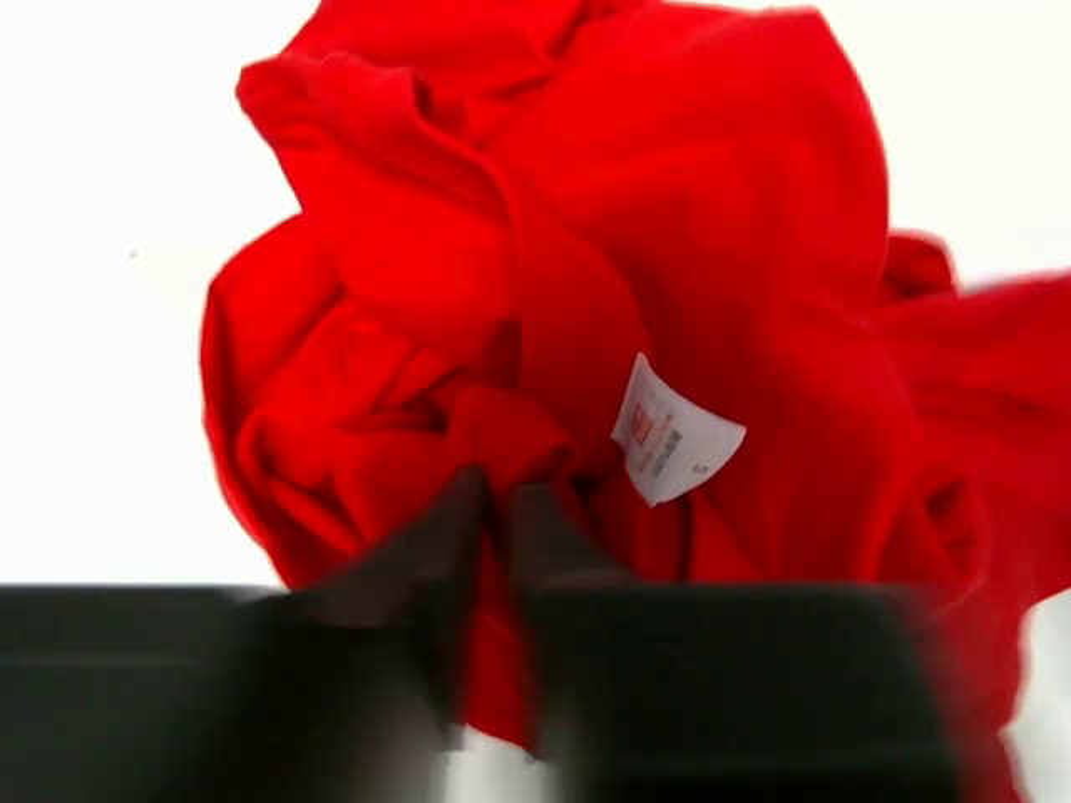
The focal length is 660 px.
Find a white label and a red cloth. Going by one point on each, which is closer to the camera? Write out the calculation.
White label: pixel (675, 442), depth ≈ 13.5 cm
Red cloth: pixel (548, 191), depth ≈ 15.6 cm
Comparison: 13.5 < 15.6
Answer: white label
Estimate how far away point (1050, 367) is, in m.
0.189
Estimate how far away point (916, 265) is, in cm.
18.8
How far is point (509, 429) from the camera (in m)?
0.154
